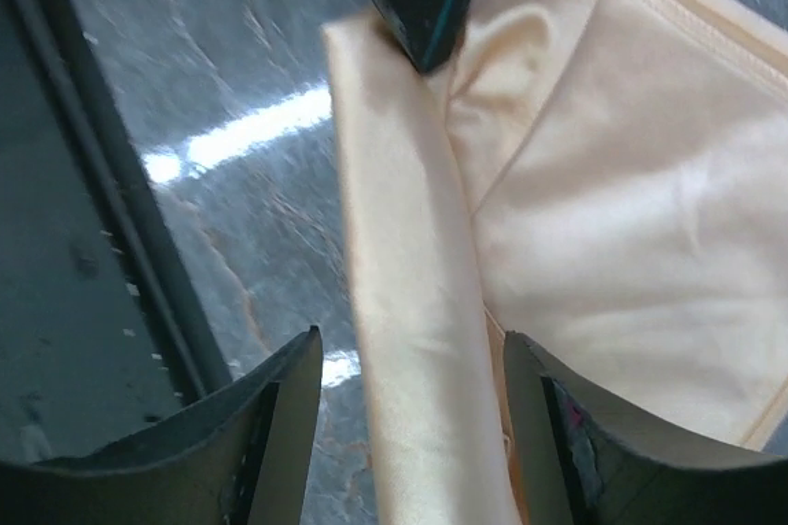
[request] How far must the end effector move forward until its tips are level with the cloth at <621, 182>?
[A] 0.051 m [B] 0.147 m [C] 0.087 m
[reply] [C] 0.087 m
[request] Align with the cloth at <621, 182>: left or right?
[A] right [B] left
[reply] [A] right
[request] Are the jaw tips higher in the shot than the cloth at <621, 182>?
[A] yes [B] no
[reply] [B] no
